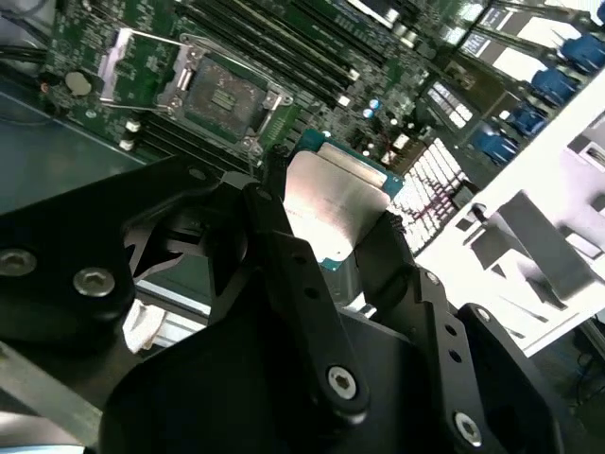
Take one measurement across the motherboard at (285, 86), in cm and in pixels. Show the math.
Real size ≈ 31.6 cm
Edge pixels: (43, 86), (420, 86)
Size in pixels = 420 − 43 = 377 px
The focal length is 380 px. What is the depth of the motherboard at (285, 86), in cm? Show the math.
Depth = focal length × real size / size in pixels = 380 × 31.6 / 377 = 31.9 cm
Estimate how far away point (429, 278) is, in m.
0.12
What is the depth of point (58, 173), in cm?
29.0
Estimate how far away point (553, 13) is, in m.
0.21
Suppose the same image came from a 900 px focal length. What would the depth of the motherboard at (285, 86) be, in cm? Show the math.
Depth = focal length × real size / size in pixels = 900 × 31.6 / 377 = 75.4 cm
